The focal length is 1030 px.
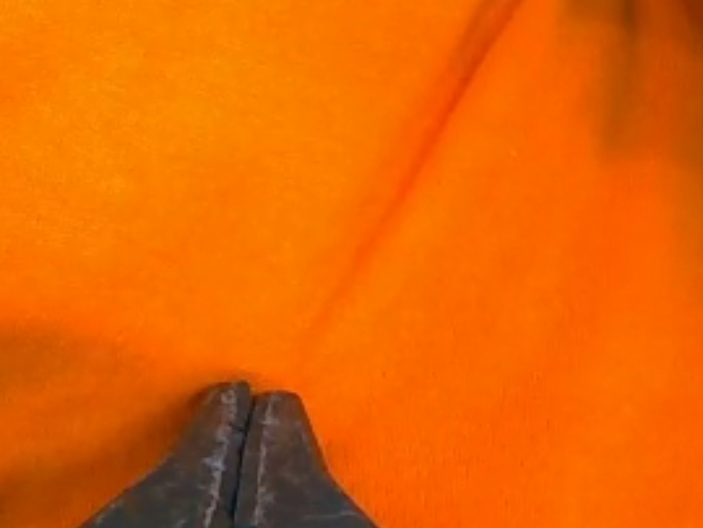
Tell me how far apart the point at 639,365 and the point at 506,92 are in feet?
0.163

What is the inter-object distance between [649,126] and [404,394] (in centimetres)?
6.7

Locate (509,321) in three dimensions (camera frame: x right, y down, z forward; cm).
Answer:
(2.5, 0.9, 16.3)

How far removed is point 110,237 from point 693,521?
0.104m

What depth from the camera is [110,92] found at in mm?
137

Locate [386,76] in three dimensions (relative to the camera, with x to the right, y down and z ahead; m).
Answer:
(0.005, -0.028, 0.155)

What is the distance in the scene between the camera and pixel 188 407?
0.445 ft

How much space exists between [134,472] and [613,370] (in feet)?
0.262

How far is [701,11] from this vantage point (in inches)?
7.30

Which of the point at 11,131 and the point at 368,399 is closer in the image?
the point at 11,131

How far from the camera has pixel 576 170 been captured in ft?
0.568

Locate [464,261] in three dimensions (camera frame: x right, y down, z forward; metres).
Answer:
(0.017, 0.000, 0.161)

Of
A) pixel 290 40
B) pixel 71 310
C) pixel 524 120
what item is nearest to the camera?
pixel 71 310

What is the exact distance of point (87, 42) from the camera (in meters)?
0.137

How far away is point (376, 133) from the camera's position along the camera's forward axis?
6.06 inches

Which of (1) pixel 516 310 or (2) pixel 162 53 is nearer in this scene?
(2) pixel 162 53

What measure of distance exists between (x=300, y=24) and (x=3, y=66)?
1.68 inches

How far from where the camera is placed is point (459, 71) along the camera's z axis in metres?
0.164

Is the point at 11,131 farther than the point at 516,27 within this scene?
No

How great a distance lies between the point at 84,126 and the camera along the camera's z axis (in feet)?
0.440

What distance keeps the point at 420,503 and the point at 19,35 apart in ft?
0.285

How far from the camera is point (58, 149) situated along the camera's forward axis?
0.132m

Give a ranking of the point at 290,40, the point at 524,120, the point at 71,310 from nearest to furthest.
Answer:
the point at 71,310 < the point at 290,40 < the point at 524,120
